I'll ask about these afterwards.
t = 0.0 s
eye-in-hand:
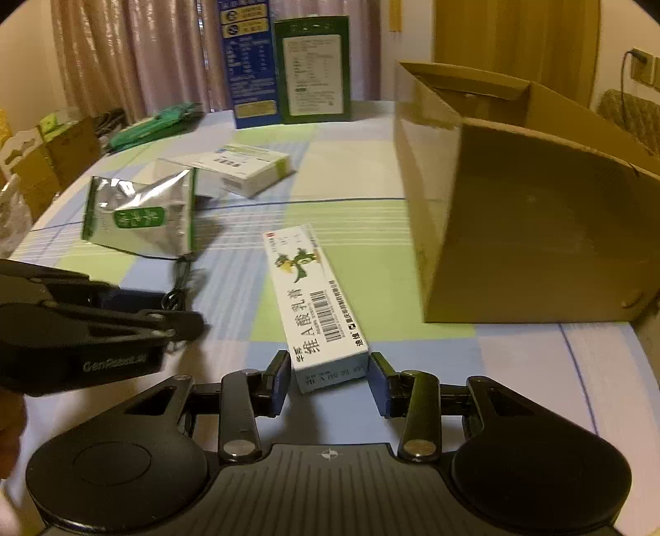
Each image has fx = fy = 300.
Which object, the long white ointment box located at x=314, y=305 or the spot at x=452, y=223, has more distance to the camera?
the long white ointment box located at x=314, y=305

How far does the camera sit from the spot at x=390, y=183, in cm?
approx. 32.5 cm

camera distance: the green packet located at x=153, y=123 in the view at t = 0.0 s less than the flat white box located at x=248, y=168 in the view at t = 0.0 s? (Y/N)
N

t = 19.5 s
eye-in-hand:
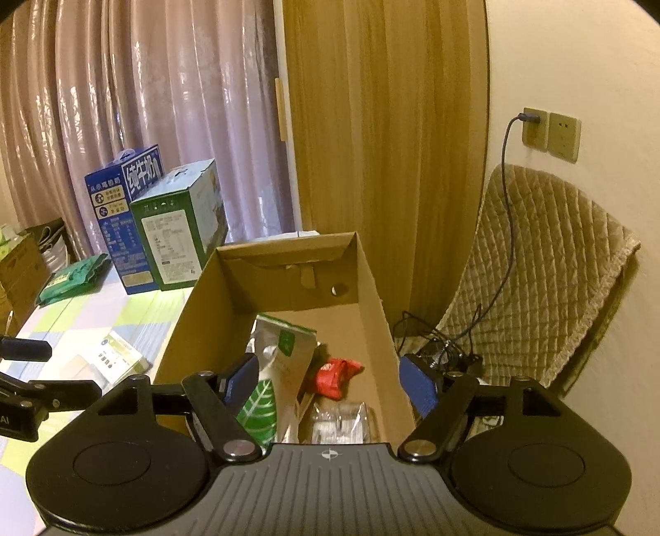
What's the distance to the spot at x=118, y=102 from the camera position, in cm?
approx. 104.3 cm

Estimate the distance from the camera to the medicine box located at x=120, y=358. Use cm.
approx. 39.7 cm

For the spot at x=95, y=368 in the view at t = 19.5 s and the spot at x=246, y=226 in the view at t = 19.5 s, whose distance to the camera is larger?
the spot at x=246, y=226 in the view at t = 19.5 s

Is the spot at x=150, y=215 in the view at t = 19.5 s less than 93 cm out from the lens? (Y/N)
Y

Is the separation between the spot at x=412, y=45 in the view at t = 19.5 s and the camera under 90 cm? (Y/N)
Y

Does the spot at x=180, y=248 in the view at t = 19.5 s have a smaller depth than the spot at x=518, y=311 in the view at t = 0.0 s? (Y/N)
N

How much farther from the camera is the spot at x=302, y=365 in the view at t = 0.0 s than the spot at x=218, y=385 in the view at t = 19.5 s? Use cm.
3.9 cm

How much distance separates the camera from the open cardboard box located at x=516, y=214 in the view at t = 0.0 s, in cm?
approx. 12.1 cm

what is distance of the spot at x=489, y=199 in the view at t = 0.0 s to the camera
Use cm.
approx. 11.9 cm

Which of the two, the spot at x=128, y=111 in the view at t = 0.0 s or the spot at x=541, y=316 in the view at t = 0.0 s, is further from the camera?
the spot at x=128, y=111 in the view at t = 0.0 s

